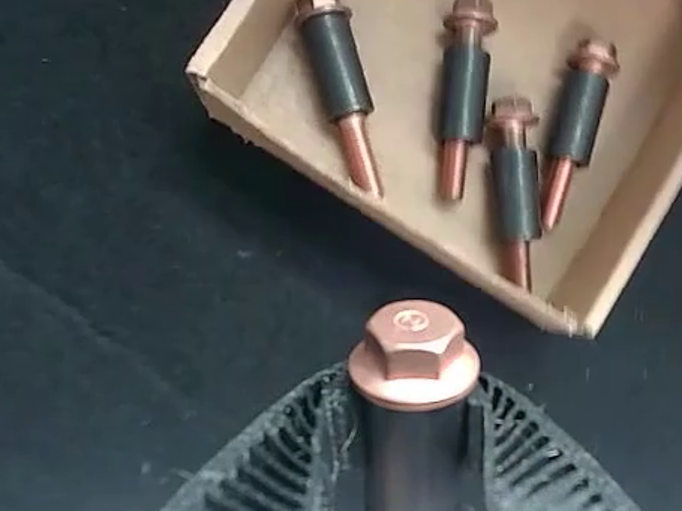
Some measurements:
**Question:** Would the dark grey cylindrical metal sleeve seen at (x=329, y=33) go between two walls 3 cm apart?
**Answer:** yes

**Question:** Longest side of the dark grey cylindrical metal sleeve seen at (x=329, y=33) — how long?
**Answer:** around 3.8 cm

